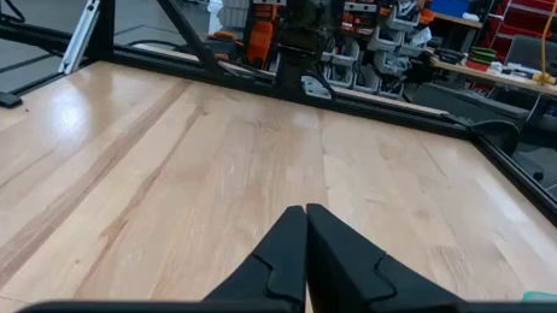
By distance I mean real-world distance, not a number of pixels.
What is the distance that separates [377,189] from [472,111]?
1.736 metres

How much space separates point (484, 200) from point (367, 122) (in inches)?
10.05

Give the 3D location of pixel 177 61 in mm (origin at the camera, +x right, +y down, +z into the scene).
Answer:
(-199, -187, 764)

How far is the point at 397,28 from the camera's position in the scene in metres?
2.222

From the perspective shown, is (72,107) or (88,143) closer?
(88,143)

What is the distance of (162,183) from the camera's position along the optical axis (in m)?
0.401

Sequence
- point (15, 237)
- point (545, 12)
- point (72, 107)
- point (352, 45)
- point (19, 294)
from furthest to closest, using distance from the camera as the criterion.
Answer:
point (545, 12), point (352, 45), point (72, 107), point (15, 237), point (19, 294)

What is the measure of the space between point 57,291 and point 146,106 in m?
0.359

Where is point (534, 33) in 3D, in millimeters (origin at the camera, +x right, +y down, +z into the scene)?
(2340, -1131, 3624)

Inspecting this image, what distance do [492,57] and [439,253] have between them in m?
2.334

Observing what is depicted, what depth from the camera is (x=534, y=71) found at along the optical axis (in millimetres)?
2393

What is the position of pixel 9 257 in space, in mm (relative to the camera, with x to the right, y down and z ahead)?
(-195, 73, 274)

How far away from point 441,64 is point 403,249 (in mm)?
2109

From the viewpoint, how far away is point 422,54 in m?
2.323

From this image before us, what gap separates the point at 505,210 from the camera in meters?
0.525

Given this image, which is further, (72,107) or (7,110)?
(72,107)

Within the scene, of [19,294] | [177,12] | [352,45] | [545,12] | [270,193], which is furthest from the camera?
[545,12]

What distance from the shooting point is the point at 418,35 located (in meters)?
2.269

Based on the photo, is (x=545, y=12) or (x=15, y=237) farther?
(x=545, y=12)

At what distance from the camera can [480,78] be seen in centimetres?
224.7

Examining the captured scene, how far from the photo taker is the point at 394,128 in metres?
0.734

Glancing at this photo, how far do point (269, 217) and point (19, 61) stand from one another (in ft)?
1.971

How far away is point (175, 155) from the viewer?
1.506ft
